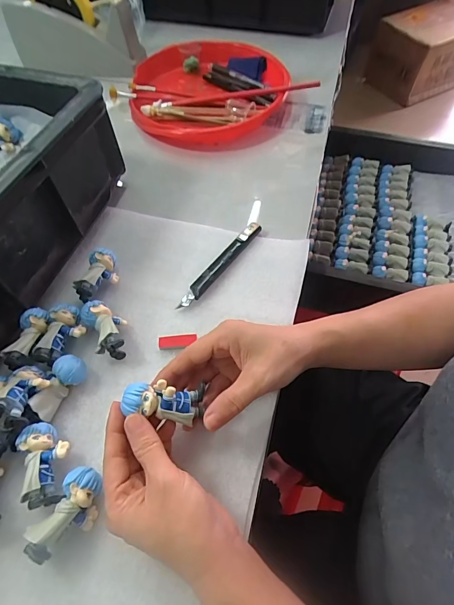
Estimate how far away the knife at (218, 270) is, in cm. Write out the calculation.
Edge pixels: (257, 223), (179, 309)
Real size parallel to the image plane ≈ 12.7 cm
Size in the image = √((257 - 179)² + (309 - 223)²) = 116 px
Focal length ≈ 370 px
Distance = focal length × real size / size in the image = 370 × 12.7 / 116 = 40.5 cm
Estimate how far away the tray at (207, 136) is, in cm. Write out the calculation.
Edge pixels: (133, 81), (291, 81)
Real size parallel to the image plane ≈ 24.7 cm
Size in the image = 291 - 133 = 158 px
Distance = focal length × real size / size in the image = 370 × 24.7 / 158 = 57.8 cm
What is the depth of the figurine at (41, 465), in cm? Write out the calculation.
Edge pixels: (39, 422), (47, 506)
Real size parallel to the image plane ≈ 6.7 cm
Size in the image = √((47 - 39)² + (506 - 422)²) = 84 px
Distance = focal length × real size / size in the image = 370 × 6.7 / 84 = 29.5 cm
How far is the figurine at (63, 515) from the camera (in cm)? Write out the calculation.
Edge pixels: (98, 472), (33, 562)
Real size parallel to the image plane ≈ 8.1 cm
Size in the image = √((98 - 33)² + (562 - 472)²) = 111 px
Distance = focal length × real size / size in the image = 370 × 8.1 / 111 = 27.0 cm
